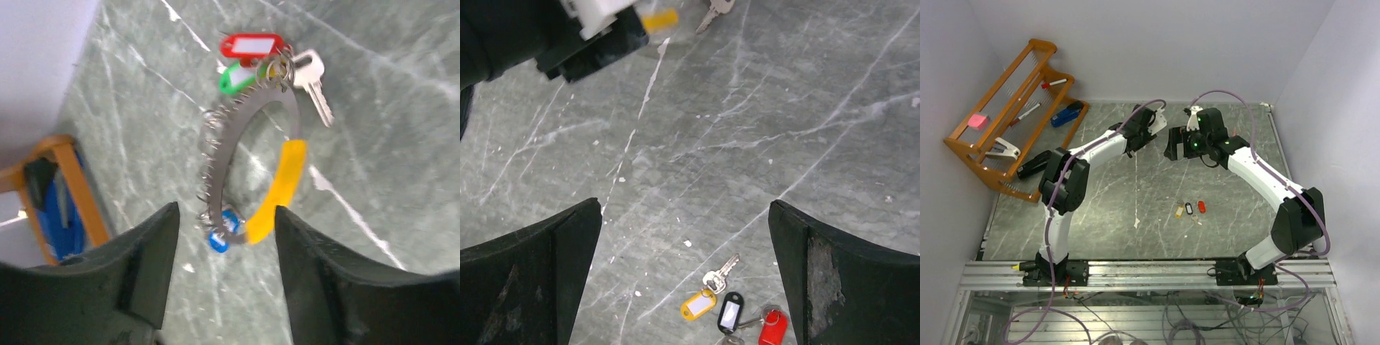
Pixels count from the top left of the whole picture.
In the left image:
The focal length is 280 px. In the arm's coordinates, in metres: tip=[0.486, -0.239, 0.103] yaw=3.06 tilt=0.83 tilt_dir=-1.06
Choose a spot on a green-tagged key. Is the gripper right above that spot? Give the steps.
Green-tagged key: at (237, 77)
Spot straight below the gripper: (277, 185)
Error right in the image: about -0.046 m
Error up in the image: about 0.079 m
Image right, in the arm's axes = (cos(yaw), sin(yaw)) = (cos(3.06), sin(3.06)) = (-0.997, 0.082)
Image up, in the arm's axes = (-sin(yaw), cos(yaw)) = (-0.082, -0.997)
Move = error right * image right + error up * image up = -0.046 * (-0.997, 0.082) + 0.079 * (-0.082, -0.997) = (0.039, -0.083) m
Target = tip + move = (0.486, -0.239) + (0.039, -0.083) = (0.525, -0.322) m
Distance to move = sqrt(0.039^2 + (-0.083)^2) = 0.092 m
Lined up (within 0.02 m)? 0.092 >= 0.02, so no
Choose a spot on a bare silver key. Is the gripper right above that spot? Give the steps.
Bare silver key: at (314, 83)
Spot straight below the gripper: (277, 185)
Error right in the image: about 0.015 m
Error up in the image: about 0.070 m
Image right, in the arm's axes = (cos(yaw), sin(yaw)) = (cos(3.06), sin(3.06)) = (-0.997, 0.082)
Image up, in the arm's axes = (-sin(yaw), cos(yaw)) = (-0.082, -0.997)
Move = error right * image right + error up * image up = 0.015 * (-0.997, 0.082) + 0.070 * (-0.082, -0.997) = (-0.021, -0.069) m
Target = tip + move = (0.486, -0.239) + (-0.021, -0.069) = (0.465, -0.308) m
Distance to move = sqrt((-0.021)^2 + (-0.069)^2) = 0.072 m
Lined up (within 0.02 m)? 0.072 >= 0.02, so no
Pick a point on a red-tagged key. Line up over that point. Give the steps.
Red-tagged key: at (247, 44)
Spot straight below the gripper: (277, 185)
Error right in the image: about -0.031 m
Error up in the image: about 0.101 m
Image right, in the arm's axes = (cos(yaw), sin(yaw)) = (cos(3.06), sin(3.06)) = (-0.997, 0.082)
Image up, in the arm's axes = (-sin(yaw), cos(yaw)) = (-0.082, -0.997)
Move = error right * image right + error up * image up = -0.031 * (-0.997, 0.082) + 0.101 * (-0.082, -0.997) = (0.023, -0.103) m
Target = tip + move = (0.486, -0.239) + (0.023, -0.103) = (0.509, -0.342) m
Distance to move = sqrt(0.023^2 + (-0.103)^2) = 0.106 m
Already lined up (within 0.02 m)? 0.106 >= 0.02, so no
